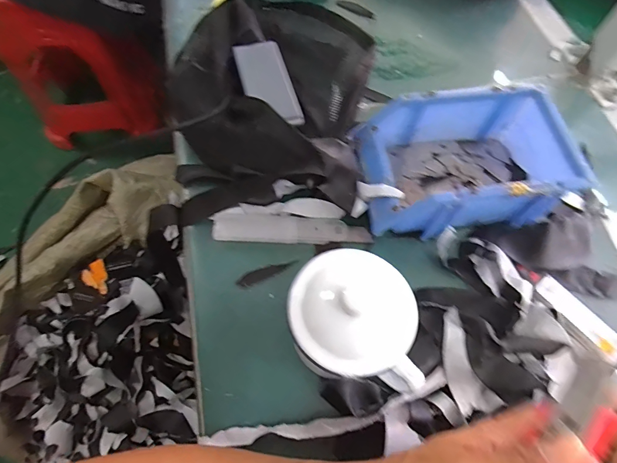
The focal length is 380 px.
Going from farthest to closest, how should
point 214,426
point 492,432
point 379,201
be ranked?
1. point 379,201
2. point 214,426
3. point 492,432

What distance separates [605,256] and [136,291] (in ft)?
2.08

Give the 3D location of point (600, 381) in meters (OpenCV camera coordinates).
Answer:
(0.231, 0.119, 0.308)

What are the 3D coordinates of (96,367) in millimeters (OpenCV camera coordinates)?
(-360, 232, 626)

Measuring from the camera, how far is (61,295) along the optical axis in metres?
0.73

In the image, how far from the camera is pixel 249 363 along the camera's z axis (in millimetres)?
315

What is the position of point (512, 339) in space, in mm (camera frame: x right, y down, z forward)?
(168, 89, 318)

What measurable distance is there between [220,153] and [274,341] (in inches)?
7.36

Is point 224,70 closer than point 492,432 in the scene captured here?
No

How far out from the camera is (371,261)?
265 millimetres

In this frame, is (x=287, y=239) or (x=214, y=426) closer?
(x=214, y=426)

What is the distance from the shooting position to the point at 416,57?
1.642 ft

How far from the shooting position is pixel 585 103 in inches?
18.60

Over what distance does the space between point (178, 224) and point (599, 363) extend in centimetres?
38.9

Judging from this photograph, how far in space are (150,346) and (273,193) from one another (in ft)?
1.53

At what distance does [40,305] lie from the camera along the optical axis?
2.501 ft

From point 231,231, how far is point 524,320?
27.1 centimetres

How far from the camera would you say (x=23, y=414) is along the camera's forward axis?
0.74m

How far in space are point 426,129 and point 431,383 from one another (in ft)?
0.81

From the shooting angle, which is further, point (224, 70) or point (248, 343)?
point (224, 70)

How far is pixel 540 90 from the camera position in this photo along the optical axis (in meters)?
0.37

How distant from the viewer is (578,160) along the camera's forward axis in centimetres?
33.8

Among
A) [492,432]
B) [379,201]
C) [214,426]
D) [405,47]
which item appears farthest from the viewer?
[405,47]
